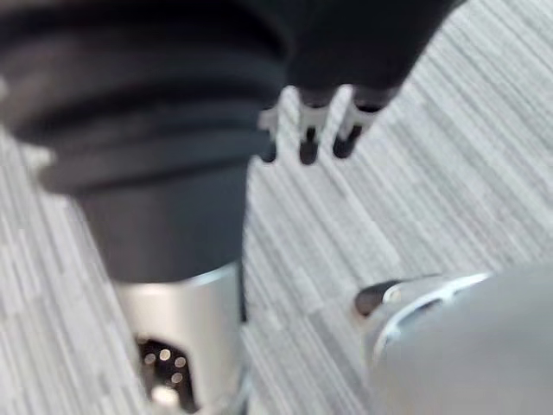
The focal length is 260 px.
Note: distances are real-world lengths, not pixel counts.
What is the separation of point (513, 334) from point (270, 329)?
48.5 centimetres

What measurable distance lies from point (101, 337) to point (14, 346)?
394 mm

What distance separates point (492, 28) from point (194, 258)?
2.514 ft

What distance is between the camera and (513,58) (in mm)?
493

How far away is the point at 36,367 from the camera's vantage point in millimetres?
779

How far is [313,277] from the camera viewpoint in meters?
0.56

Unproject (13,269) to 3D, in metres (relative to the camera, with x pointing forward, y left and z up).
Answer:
(0.847, 0.845, -0.172)

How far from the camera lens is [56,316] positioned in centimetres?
77.7

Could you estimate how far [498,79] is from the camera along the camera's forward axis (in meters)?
0.50

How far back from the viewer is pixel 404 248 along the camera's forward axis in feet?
1.67

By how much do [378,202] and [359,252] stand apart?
4.27 inches

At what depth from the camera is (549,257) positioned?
0.43 m

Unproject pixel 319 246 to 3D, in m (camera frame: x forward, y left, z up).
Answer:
(0.562, -0.108, -0.064)

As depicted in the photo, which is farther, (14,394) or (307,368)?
(14,394)

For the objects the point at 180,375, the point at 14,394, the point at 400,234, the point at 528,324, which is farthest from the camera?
the point at 14,394

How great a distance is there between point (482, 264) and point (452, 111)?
30.0cm

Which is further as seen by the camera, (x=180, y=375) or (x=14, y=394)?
(x=14, y=394)

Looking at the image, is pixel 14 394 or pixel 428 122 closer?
pixel 428 122

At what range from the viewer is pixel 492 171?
0.48 m

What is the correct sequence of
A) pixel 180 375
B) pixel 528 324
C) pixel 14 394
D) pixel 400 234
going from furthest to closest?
pixel 14 394 > pixel 400 234 > pixel 528 324 > pixel 180 375

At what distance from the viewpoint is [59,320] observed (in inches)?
30.35

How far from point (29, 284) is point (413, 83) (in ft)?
3.97

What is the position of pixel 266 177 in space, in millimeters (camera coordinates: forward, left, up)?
(630, 7, 96)
